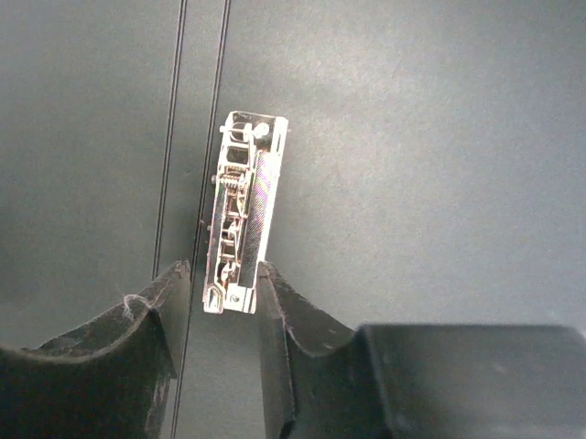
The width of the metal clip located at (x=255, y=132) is 2.8 cm.
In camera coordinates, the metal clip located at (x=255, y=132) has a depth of 18.6 cm.
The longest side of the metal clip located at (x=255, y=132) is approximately 9.8 cm.
